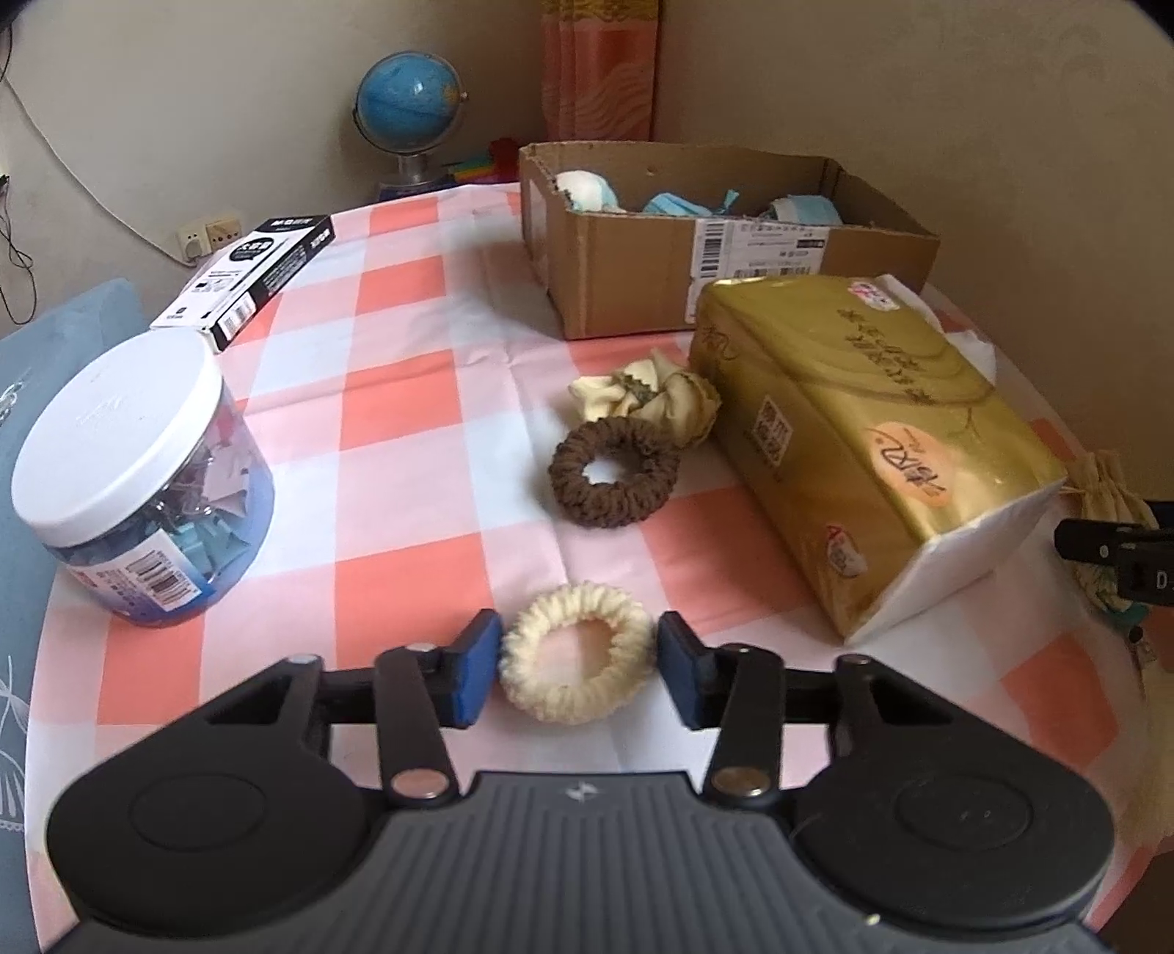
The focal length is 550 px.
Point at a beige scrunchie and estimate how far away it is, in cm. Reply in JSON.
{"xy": [654, 389], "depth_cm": 20.9}
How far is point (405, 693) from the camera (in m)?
0.08
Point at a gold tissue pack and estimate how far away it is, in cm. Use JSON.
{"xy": [899, 478], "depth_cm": 13.1}
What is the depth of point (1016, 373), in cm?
27.7
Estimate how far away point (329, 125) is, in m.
0.89
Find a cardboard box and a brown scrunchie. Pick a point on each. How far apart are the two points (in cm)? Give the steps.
Cardboard box: at (613, 273), depth ≈ 23.2 cm
Brown scrunchie: at (625, 501), depth ≈ 18.5 cm
Difference in the image plane ≈ 10.2 cm
Depth difference = 23.2 − 18.5 = 4.7 cm
Distance = √(difference in the image plane² + depth difference²) = √(10.2² + 4.7²) = 11.2 cm
